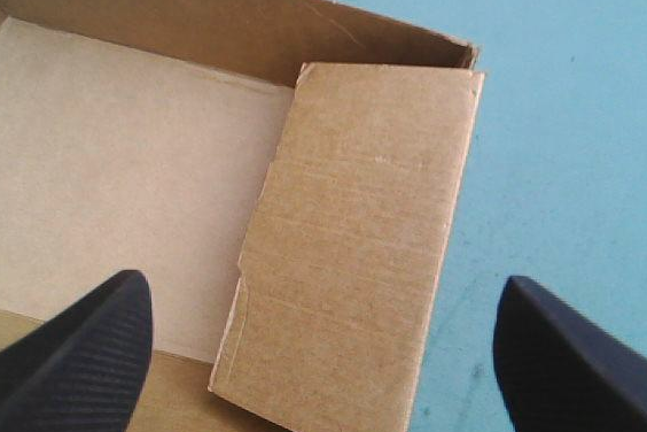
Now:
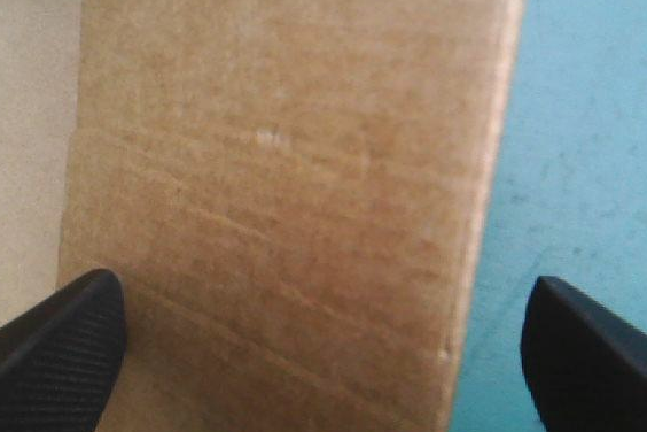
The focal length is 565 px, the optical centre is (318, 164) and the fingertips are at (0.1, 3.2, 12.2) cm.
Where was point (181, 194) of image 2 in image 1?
[335, 183]
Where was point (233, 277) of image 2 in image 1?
[358, 212]
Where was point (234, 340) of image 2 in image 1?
[357, 238]
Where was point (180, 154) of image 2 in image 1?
[336, 167]
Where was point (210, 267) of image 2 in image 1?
[347, 210]
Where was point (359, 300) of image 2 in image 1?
[415, 212]
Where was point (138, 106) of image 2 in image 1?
[316, 149]
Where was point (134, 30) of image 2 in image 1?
[319, 120]
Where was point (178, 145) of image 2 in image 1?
[335, 164]
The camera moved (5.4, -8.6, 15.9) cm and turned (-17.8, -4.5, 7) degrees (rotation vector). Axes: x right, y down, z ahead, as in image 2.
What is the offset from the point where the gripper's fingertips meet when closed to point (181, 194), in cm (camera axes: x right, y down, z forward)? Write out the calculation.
Match in image 1: (335, 183)
Lens distortion: small
Without the rotation = (335, 183) rotated by (17.8, 4.5, -7) degrees = (373, -2)
Parallax in y = -2 - 194 = -196 px
Pixels from centre = -2 - 164 = -166 px
Depth = (focal length × move down - pixels from centre × move ahead) / parallax = (565 × (-8.6) - (-166) × 15.9) / (-196) = (-4859 - (-2639.4)) / (-196) = -2219.6 / (-196) = 11.3 cm
Right of the camera = (x - centre x) × depth / focal length = (181 - 318) × 11.3 / 565 = -2.7 cm
Down from the camera = (y - centre y) × depth / focal length = (194 - 164) × 11.3 / 565 = 0.6 cm
From the fingertips = (right, down, depth) - fingertips = (-2.7, 0.6, 11.3) - (0.1, 3.2, 12.2) = (-2.8, -2.6, -0.9) cm
If I closed now, would that point be between the fingertips? no
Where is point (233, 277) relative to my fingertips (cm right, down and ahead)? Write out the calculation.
Match in image 1: (358, 212)
Lens distortion: small
Without the rotation = (358, 212) rotated by (17.8, 4.5, -7) degrees = (399, 26)
Parallax in y = 26 - 277 = -251 px
Pixels from centre = 26 - 164 = -138 px
Depth = (focal length × move down - pixels from centre × move ahead) / parallax = (565 × (-8.6) - (-138) × 15.9) / (-251) = (-4859 - (-2194.2)) / (-251) = -2664.8 / (-251) = 10.6 cm
Right of the camera = (x - centre x) × depth / focal length = (233 - 318) × 10.6 / 565 = -1.6 cm
Down from the camera = (y - centre y) × depth / focal length = (277 - 164) × 10.6 / 565 = 2.1 cm
From the fingertips = (right, down, depth) - fingertips = (-1.6, 2.1, 10.6) - (0.1, 3.2, 12.2) = (-1.7, -1.1, -1.6) cm
If I closed now, would that point be between the fingertips? maybe
